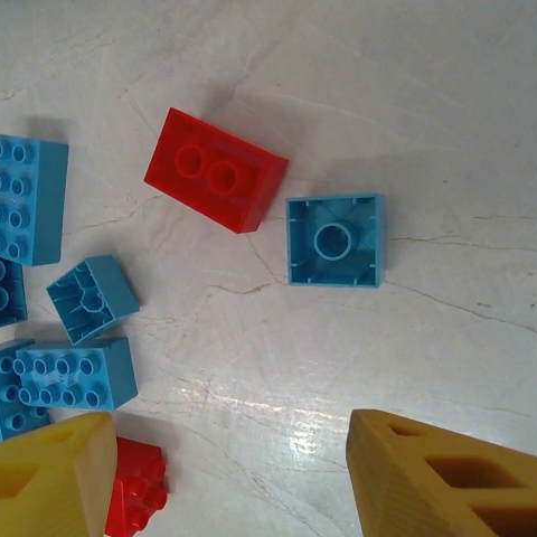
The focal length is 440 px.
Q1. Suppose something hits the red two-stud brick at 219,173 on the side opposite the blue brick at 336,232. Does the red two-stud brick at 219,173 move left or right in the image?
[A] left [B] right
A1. B

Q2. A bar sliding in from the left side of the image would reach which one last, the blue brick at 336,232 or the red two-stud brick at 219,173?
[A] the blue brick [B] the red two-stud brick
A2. A

